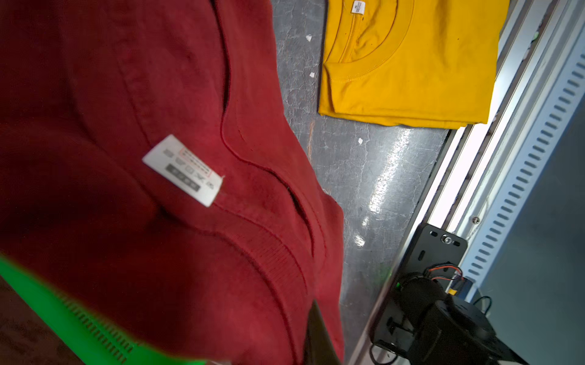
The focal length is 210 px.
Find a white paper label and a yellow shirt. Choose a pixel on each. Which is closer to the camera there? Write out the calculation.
White paper label: at (169, 158), depth ≈ 7.0 cm
Yellow shirt: at (411, 56), depth ≈ 27.8 cm
Depths: 7.0 < 27.8
Closer: white paper label
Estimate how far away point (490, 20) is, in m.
0.262
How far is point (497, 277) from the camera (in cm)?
31.0
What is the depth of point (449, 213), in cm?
30.8
